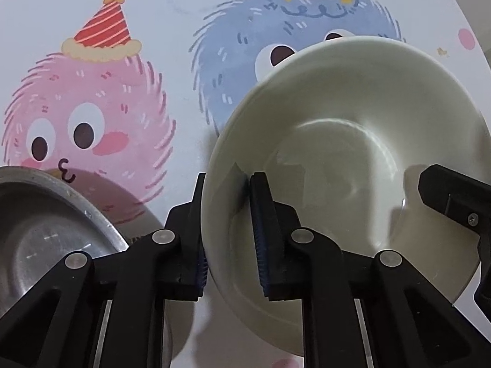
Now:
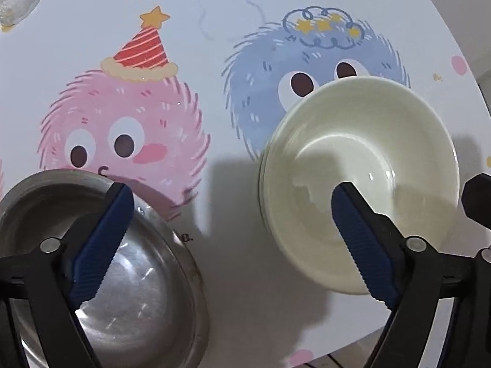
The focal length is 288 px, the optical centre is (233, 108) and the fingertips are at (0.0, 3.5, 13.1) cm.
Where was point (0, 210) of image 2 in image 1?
out of view
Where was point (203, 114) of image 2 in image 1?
[167, 96]
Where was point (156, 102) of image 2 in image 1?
[117, 85]
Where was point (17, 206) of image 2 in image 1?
out of view
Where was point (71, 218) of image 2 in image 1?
[32, 217]
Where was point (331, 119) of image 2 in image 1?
[314, 102]
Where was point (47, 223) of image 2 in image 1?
[10, 222]
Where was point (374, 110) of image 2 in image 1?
[370, 90]
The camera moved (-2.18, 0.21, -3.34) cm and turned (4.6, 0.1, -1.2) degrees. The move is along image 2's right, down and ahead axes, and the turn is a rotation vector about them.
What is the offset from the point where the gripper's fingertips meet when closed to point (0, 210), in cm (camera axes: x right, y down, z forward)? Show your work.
In image 1: out of view, so can't triangulate
Depth by eye ≈ 15.3 cm
Right of the camera ≈ -17.4 cm
Down from the camera ≈ 7.7 cm
Offset = (right, down, depth) - fingertips = (-17.4, 7.7, 15.3) - (0.0, 3.5, 13.1) = (-17.4, 4.2, 2.2) cm
Would the fingertips close on that exact spot? no
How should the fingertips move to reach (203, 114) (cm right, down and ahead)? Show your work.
In image 1: (167, 96)
Lens distortion: small
Corrected for the turn = (167, 96) rotated by (-4.6, -0.1, 1.2) degrees = (167, 118)
Shift in x = 167 - 203 = -36 px
Pixels from centre = 167 - 233 = -66 px
Depth = (focal length · move right - pixels from centre · move ahead) / shift = (288 · (-2.18) - (-66) · (-3.34)) / (-36) = (-627.84 - 220.44) / (-36) = -848.28 / (-36) = 23.6 cm
Right of the camera = (x - centre x) · depth / focal length = (203 - 233) · 23.6 / 288 = -2.5 cm
Down from the camera = (y - centre y) · depth / focal length = (114 - 108) · 23.6 / 288 = 0.5 cm
Offset = (right, down, depth) - fingertips = (-2.5, 0.5, 23.6) - (0.0, 3.5, 13.1) = (-2.5, -3.0, 10.5) cm
Would the fingertips close on that exact spot? no
